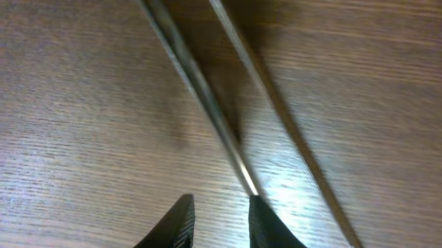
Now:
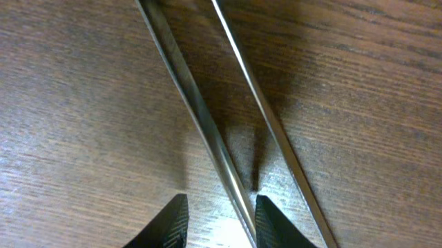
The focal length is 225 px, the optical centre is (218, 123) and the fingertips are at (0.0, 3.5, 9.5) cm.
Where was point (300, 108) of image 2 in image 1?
[282, 37]
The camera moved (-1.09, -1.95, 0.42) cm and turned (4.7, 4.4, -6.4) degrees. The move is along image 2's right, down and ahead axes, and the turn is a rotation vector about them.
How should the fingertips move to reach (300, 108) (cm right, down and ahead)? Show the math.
Match in image 1: (282, 37)
Lens distortion: small
Without the rotation = (282, 37) rotated by (-4.7, -4.4, 6.4) degrees = (270, 65)
Disparity in y = 65 - 108 = -43 px
Pixels from centre = 65 - 123 = -58 px
Depth = (focal length × move down - pixels from centre × move ahead) / disparity = (225 × (-1.95) - (-58) × 0.42) / (-43) = (-438.75 - (-24.36)) / (-43) = -414.39 / (-43) = 9.6 cm
Right of the camera = (x - centre x) × depth / focal length = (300 - 218) × 9.6 / 225 = 3.5 cm
Down from the camera = (y - centre y) × depth / focal length = (108 - 123) × 9.6 / 225 = -0.6 cm
From the fingertips = (right, down, depth) - fingertips = (3.5, -0.6, 9.6) - (0.0, 3.5, 9.5) = (3.5, -4.1, 0.1) cm
Between the fingers? no
